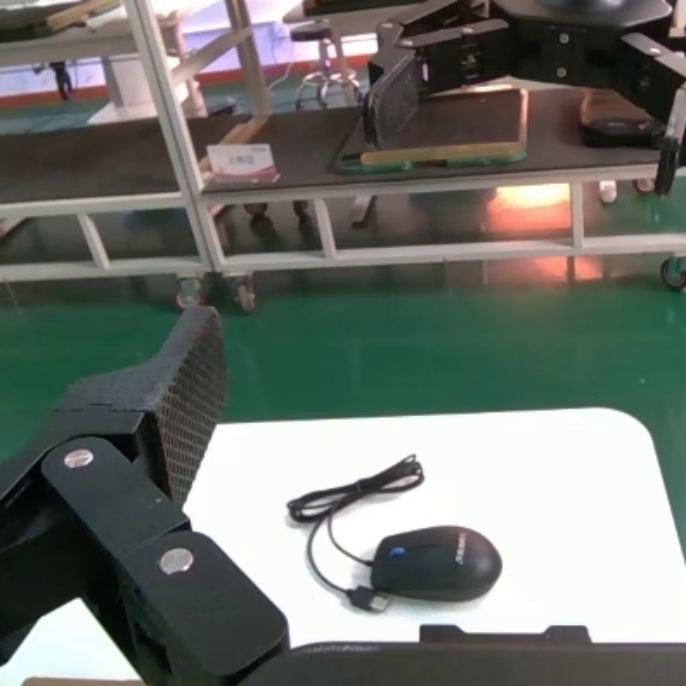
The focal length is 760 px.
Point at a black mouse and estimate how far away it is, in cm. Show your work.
Pixel: (439, 563)
Endpoints: (371, 564), (501, 564)
Apparent size = 501 - 371 = 130 px
Physical size: about 10.5 cm
Distance = focal length * physical size / apparent size = 760 * 10.5 / 130 = 61.4 cm
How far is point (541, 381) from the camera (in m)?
1.901
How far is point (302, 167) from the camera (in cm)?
217.8
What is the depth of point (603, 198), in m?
2.649
